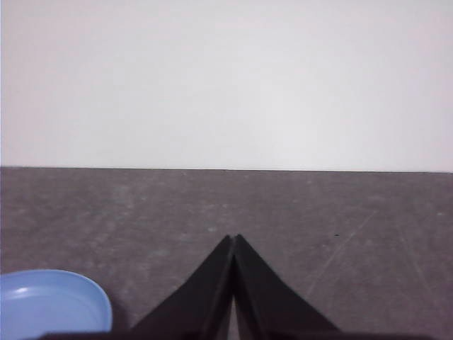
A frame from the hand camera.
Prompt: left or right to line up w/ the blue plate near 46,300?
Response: left

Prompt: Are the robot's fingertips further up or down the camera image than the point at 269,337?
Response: up

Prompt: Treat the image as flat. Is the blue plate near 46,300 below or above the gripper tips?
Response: below

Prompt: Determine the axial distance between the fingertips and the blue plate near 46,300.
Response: 16.6 centimetres

